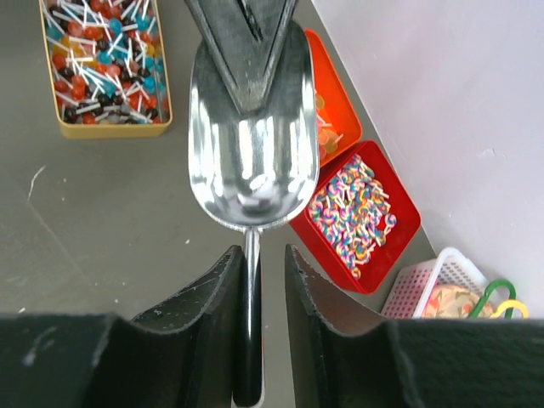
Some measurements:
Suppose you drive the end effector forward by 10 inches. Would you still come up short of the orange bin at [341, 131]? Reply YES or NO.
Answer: YES
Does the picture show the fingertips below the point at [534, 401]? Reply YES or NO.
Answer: NO.
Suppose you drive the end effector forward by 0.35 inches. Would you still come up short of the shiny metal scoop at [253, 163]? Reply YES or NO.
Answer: YES
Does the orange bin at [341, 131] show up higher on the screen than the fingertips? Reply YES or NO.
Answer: YES.
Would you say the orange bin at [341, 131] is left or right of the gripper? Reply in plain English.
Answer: To reach the orange bin at [341, 131], the hand has to go right.
